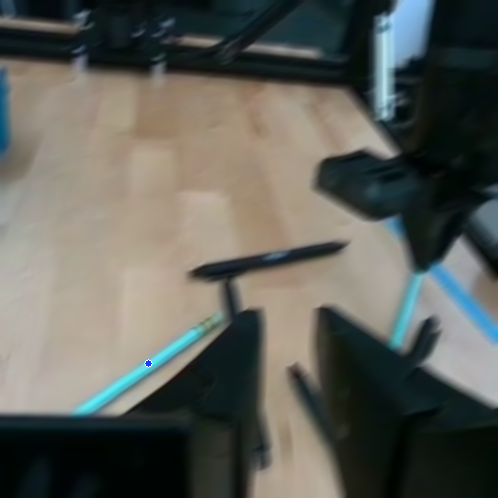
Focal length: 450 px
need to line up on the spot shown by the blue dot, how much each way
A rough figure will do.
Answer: 7 centimetres to the left and 11 centimetres down
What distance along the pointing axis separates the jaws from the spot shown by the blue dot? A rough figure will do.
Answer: roughly 14 centimetres
